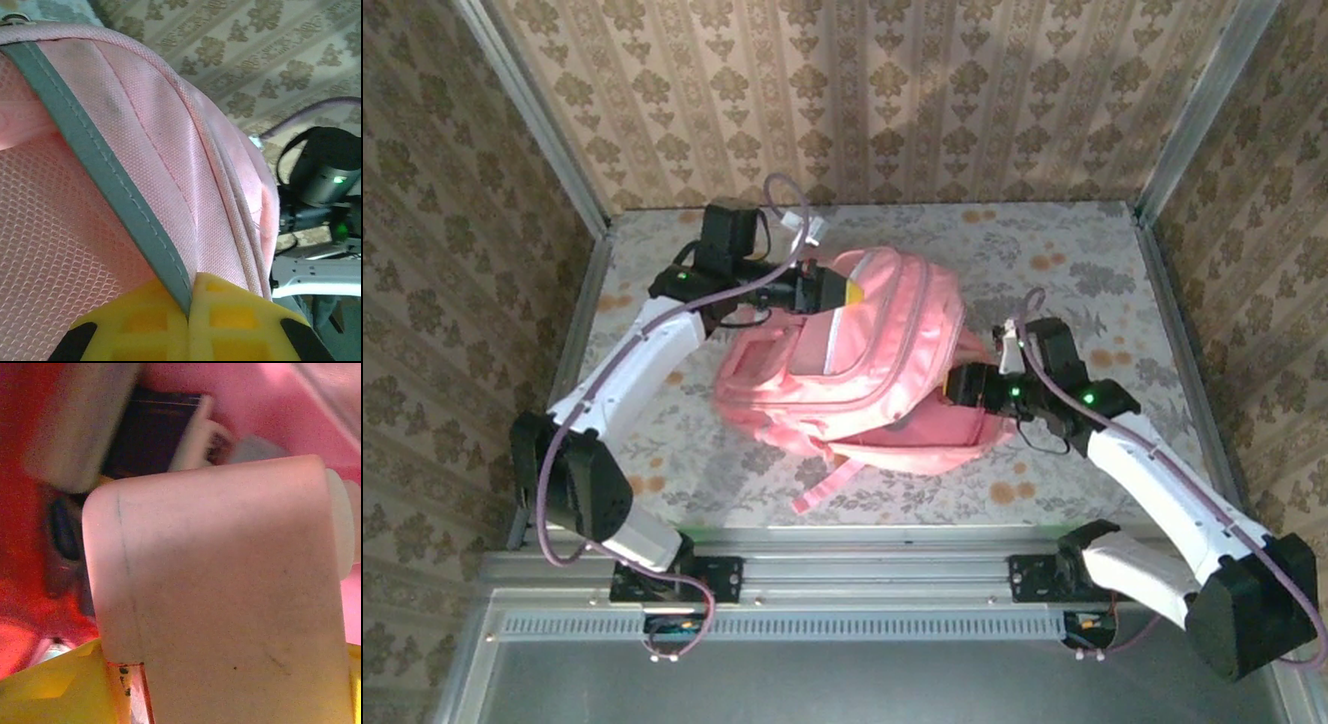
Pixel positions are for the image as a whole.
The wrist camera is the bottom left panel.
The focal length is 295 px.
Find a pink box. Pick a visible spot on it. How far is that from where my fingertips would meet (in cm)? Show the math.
Where the fingertips would meet: at (228, 655), depth ≈ 9.3 cm
Pink box: at (222, 581), depth ≈ 6.5 cm
Ahead = object depth - fingertip depth = 6.5 - 9.3 = -2.8 cm
Right of the fingertips ≈ -0.2 cm
Down from the fingertips ≈ -2.7 cm
Distance = √(ahead² + right² + down²) = √((-2.8)² + (-0.2)² + (-2.7)²) = 3.9 cm
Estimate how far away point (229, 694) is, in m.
0.066
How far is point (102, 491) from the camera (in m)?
0.066
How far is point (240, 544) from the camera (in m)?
0.065
